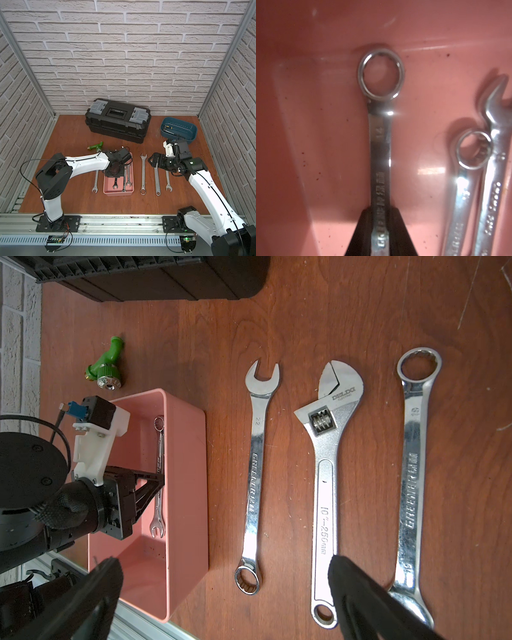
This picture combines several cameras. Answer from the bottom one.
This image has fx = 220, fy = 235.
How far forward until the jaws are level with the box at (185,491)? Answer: 5.6 inches.
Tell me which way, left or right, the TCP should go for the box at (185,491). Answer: Left.
